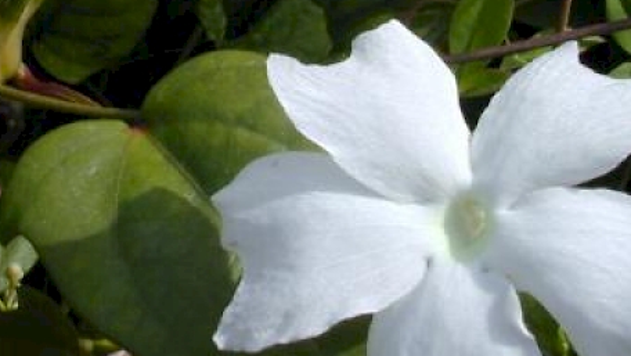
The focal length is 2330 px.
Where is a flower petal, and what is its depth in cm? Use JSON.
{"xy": [314, 250], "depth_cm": 26.0}
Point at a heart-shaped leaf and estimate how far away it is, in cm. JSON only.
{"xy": [172, 284], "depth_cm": 27.4}
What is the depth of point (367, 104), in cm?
27.0
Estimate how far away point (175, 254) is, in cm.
27.8
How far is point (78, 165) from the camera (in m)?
0.291
